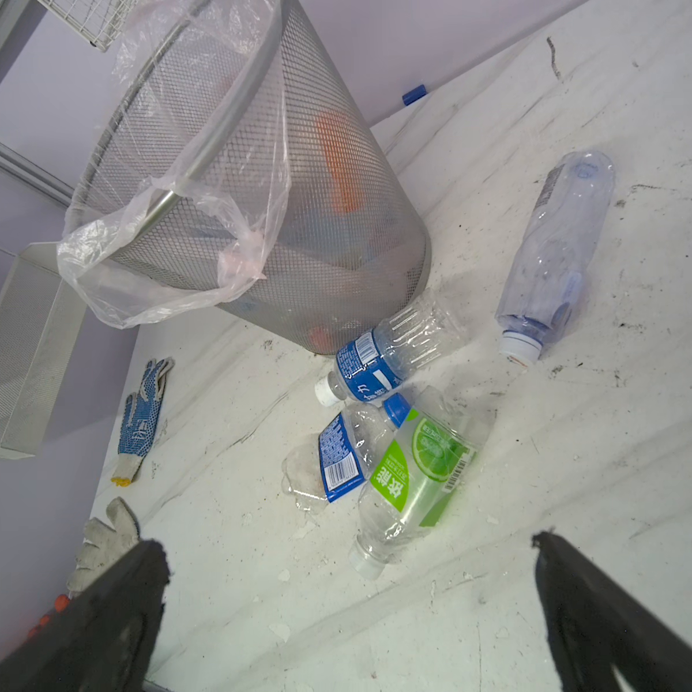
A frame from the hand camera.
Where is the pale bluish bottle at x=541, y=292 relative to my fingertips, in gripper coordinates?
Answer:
right: 16.9 centimeters, then down: 2.9 centimeters, then forward: 24.2 centimeters
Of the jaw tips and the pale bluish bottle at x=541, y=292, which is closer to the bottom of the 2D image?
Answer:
the jaw tips
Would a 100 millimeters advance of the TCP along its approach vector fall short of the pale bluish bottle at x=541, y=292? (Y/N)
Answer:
Y
